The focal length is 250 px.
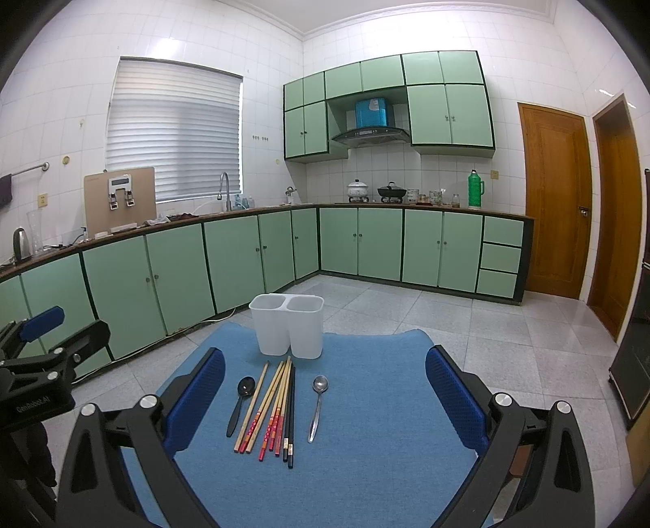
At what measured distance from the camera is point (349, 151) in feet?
9.12

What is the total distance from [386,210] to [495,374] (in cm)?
167.3

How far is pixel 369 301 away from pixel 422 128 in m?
1.65

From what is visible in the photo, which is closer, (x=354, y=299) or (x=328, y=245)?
(x=354, y=299)

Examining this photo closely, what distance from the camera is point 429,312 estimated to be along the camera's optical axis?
5.811 ft

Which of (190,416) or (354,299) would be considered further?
(354,299)

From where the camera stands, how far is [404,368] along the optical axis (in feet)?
1.52

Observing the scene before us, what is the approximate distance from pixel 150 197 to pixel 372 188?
2.30 meters

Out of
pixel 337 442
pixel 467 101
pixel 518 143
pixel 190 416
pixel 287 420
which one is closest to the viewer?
pixel 190 416

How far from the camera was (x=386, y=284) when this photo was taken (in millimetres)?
2435

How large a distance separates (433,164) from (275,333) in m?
2.56

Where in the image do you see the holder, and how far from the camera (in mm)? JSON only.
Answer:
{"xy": [287, 325], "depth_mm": 499}

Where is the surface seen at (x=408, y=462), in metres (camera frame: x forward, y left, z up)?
(0.258, -0.116, -0.256)

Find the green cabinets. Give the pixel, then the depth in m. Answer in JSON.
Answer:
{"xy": [378, 244], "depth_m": 2.357}

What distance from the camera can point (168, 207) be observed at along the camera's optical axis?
1745mm

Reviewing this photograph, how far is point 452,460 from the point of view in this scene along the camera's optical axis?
243 mm

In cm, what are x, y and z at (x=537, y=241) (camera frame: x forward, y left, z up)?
(184.1, -217.8, 36.1)

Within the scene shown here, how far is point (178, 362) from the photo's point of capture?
1227 millimetres

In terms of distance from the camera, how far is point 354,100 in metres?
2.24
